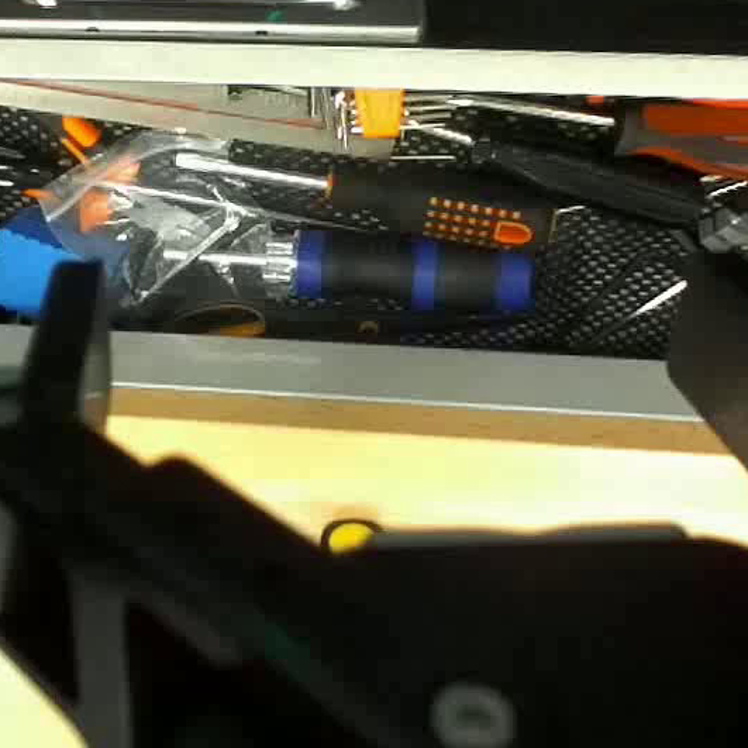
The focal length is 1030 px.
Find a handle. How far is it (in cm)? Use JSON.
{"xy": [620, 189], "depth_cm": 50.2}
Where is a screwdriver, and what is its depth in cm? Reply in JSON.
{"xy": [451, 206], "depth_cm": 52.2}
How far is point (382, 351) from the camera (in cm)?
51.5
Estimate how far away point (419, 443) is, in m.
0.46
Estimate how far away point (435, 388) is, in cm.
49.2
